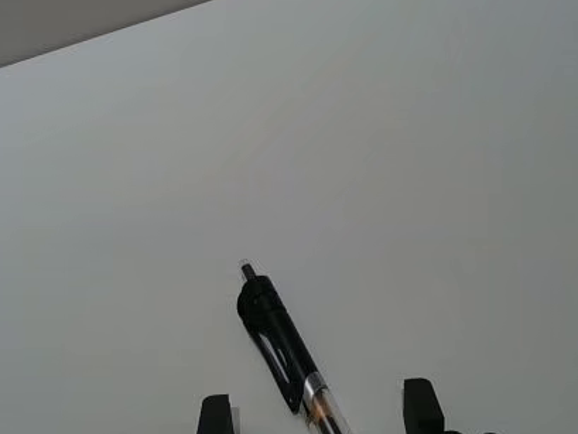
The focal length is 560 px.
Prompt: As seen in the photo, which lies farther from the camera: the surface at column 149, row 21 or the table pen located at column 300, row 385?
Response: The surface at column 149, row 21, I'd say.

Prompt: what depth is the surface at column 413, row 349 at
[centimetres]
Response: 17.6 cm or so.

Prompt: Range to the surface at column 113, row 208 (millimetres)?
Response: 227 mm.

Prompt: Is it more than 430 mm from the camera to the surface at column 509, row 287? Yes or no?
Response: No.

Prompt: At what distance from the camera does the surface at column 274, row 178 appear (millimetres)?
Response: The camera is 222 mm from the surface at column 274, row 178.

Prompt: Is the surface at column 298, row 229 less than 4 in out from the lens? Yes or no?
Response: No.

